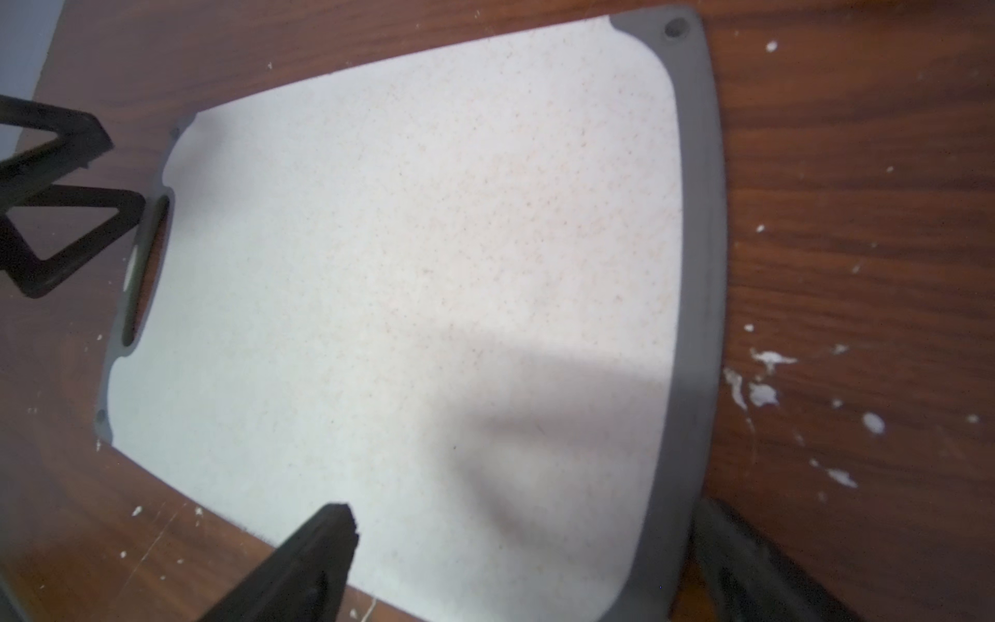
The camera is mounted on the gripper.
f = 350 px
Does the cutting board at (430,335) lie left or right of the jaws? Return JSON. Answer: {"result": "left"}
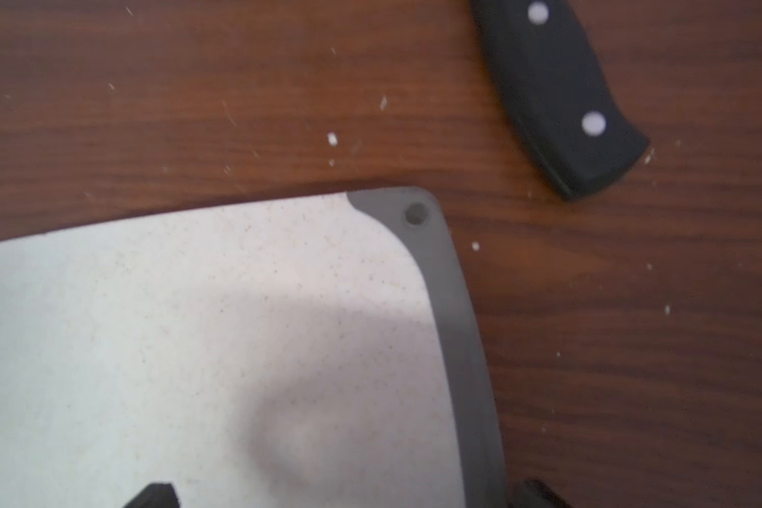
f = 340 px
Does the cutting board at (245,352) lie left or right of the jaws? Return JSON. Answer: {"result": "left"}
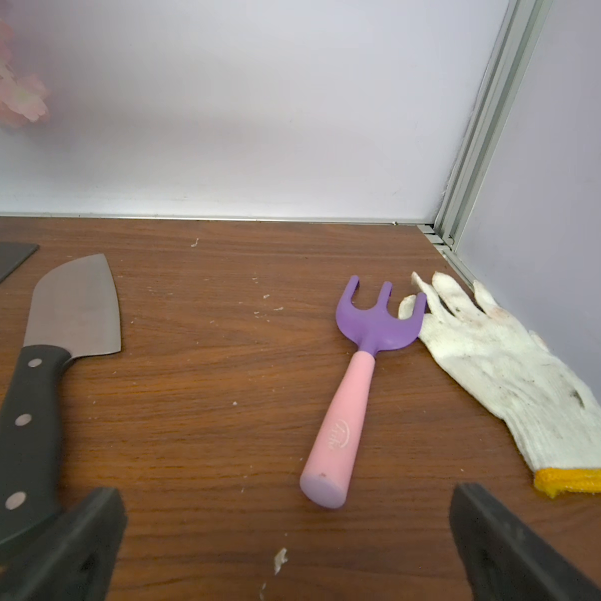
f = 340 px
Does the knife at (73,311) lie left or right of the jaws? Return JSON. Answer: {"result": "left"}
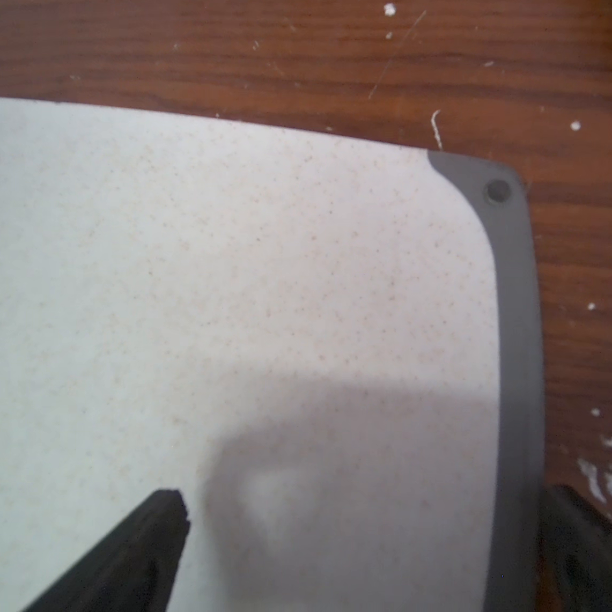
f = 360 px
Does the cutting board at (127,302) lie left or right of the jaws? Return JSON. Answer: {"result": "left"}
